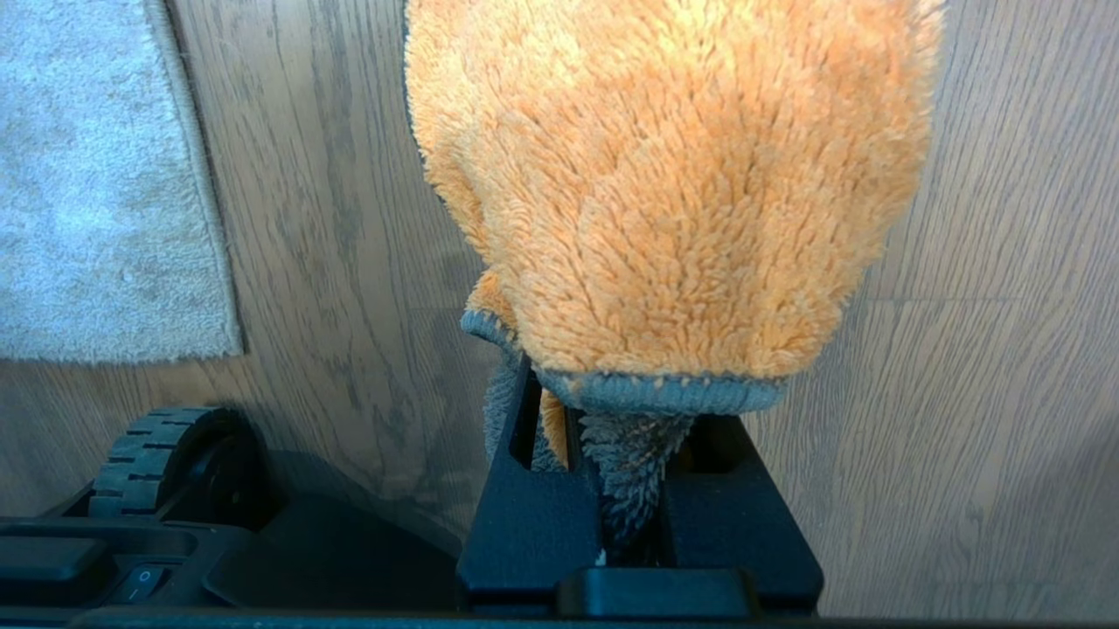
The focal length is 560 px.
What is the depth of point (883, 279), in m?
0.45
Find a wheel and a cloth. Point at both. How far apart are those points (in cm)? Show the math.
Wheel: at (169, 438), depth ≈ 42.8 cm
Cloth: at (114, 265), depth ≈ 44.9 cm
Difference across the image ≈ 14.7 cm
Depth difference = 44.9 - 42.8 = 2.1 cm
Straight-line distance = √(difference across the image² + depth difference²) = √(14.7² + 2.1²) = 14.8 cm
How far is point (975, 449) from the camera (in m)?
0.51
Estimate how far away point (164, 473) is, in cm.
41.0
